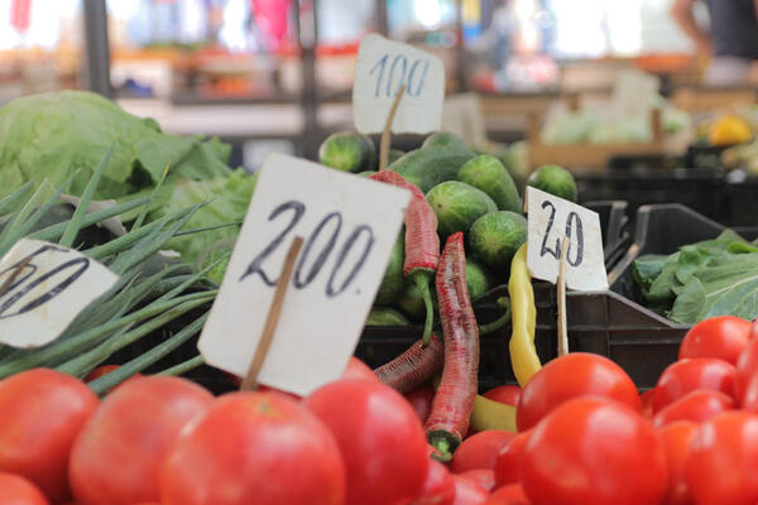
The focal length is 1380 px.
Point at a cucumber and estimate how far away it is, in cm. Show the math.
Pixel: (431, 166)
Edge pixels: (391, 169), (473, 157)
Span in the image = √((473 − 391)² + (169 − 157)²) = 83 px
Actual span ≈ 8.0 cm
Distance from the camera = focal length × actual span / span in the image = 1380 × 8.0 / 83 = 133.0 cm
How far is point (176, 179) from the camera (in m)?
1.427
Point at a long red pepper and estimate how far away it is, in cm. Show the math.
Pixel: (456, 354)
Edge pixels: (449, 457), (459, 232)
Span in the image = √((459 − 449)² + (457 − 232)²) = 225 px
Actual span ≈ 17.2 cm
Distance from the camera = focal length × actual span / span in the image = 1380 × 17.2 / 225 = 105.5 cm
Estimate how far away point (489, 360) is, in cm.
113.4
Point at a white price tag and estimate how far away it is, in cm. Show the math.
Pixel: (317, 275)
Edge pixels: (259, 381), (350, 174)
Span in the image = √((350 − 259)² + (381 − 174)²) = 226 px
Actual span ≈ 14.4 cm
Distance from the camera = focal length × actual span / span in the image = 1380 × 14.4 / 226 = 87.9 cm
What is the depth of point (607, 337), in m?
1.080
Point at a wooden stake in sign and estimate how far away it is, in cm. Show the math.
Pixel: (272, 317)
Edge pixels: (248, 389), (298, 236)
Span in the image = √((298 − 248)² + (389 − 236)²) = 161 px
Actual span ≈ 10.1 cm
Distance from the camera = focal length × actual span / span in the image = 1380 × 10.1 / 161 = 86.6 cm
